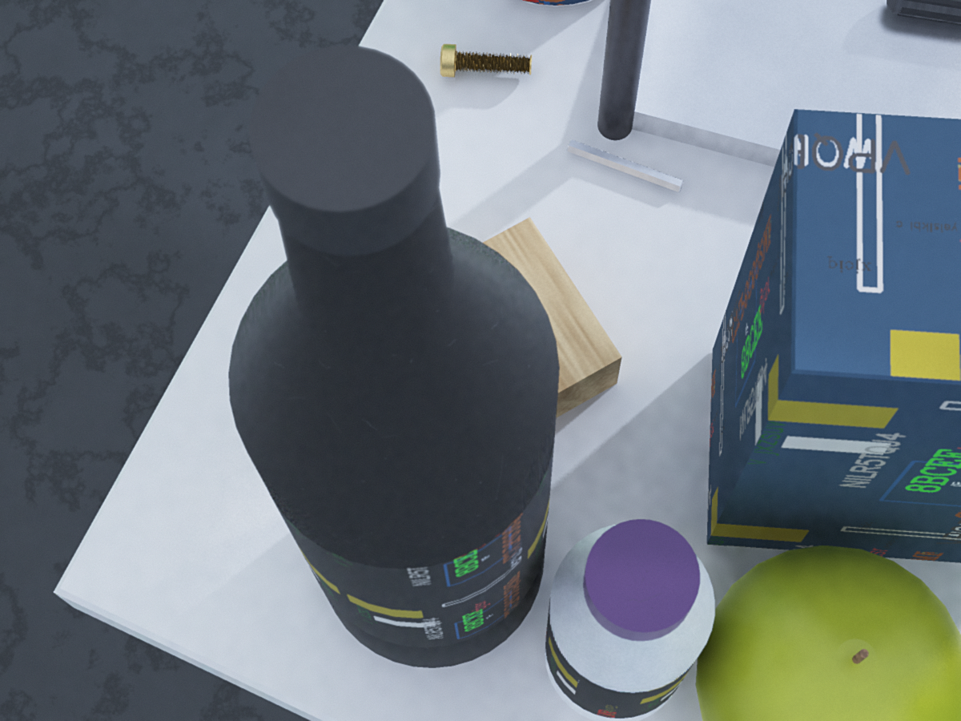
Depth comparison of the bottle at (x=392, y=371) and the spot at pixel (x=725, y=66): the farther is the spot at pixel (x=725, y=66).
Comparing the spot at pixel (x=450, y=30) and the spot at pixel (x=554, y=340), the smaller distance from the camera belongs to the spot at pixel (x=554, y=340).
The bolt at (x=480, y=62) and the bottle at (x=392, y=371) sit about 30.5 cm from each other.
The distance from the camera to the bolt at (x=480, y=62) comes out to 59.0 cm.
Taking depth into account, the spot at pixel (x=628, y=171) and the spot at pixel (x=647, y=411) are 9.2 cm apart.
The depth at the spot at pixel (x=521, y=239) is 54.3 cm.
Measured from the camera, the spot at pixel (x=628, y=171) is 57.8 cm away.
In this image, the depth of the spot at pixel (x=647, y=411) is roughly 54.9 cm.
